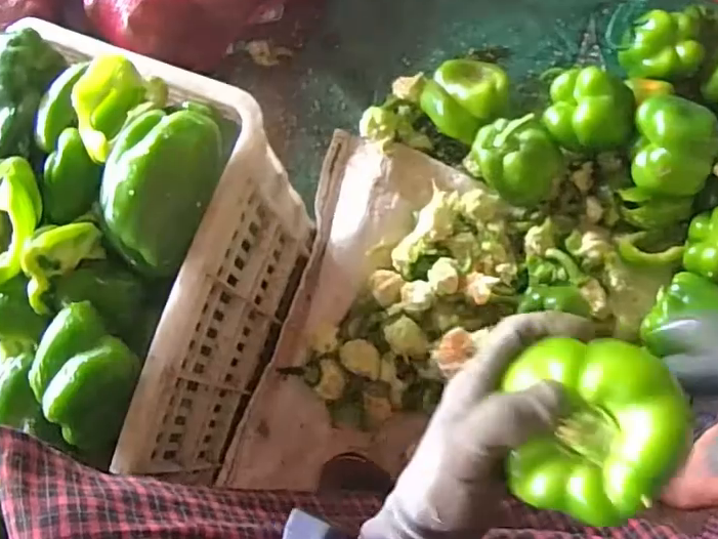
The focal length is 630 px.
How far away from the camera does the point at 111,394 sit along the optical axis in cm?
42.2

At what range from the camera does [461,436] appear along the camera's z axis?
0.921 ft

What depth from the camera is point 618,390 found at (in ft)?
0.86

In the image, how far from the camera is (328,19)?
0.84 m

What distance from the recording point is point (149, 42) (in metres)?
0.72

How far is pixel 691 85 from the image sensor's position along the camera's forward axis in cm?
65.8
